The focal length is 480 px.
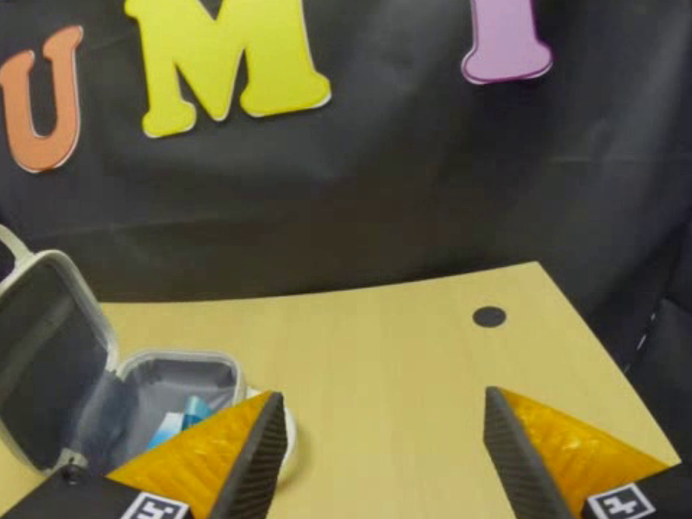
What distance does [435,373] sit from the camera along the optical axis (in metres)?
0.654

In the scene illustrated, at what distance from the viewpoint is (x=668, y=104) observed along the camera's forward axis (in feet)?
2.286

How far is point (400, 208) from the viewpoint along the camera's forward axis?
0.835 meters

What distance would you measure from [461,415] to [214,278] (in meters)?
0.579

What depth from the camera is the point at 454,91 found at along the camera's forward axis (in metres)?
0.720

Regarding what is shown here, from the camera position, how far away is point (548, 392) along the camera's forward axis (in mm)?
571

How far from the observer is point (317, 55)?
0.707 meters

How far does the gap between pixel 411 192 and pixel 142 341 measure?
0.587 meters

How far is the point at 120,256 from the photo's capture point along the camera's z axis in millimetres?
917

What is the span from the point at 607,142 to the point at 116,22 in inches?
37.02

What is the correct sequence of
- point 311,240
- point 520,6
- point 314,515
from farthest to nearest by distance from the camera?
point 311,240 > point 520,6 > point 314,515

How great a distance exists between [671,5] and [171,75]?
3.077ft

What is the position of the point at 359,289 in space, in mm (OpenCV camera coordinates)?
(26, 65, 914)

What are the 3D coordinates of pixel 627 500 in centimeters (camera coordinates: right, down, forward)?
(5.0, 5.1, 6.4)

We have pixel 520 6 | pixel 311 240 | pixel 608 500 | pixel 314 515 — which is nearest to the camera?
pixel 608 500

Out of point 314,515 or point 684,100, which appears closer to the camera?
point 314,515

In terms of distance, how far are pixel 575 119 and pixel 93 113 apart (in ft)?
2.938

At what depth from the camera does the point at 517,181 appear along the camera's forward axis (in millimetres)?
798

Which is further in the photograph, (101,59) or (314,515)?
(101,59)

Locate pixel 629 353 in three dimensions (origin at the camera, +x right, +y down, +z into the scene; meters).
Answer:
(0.703, 0.278, 1.018)

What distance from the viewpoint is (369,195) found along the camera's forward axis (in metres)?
0.823

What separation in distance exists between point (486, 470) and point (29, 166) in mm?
1043

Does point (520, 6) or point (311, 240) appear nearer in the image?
point (520, 6)
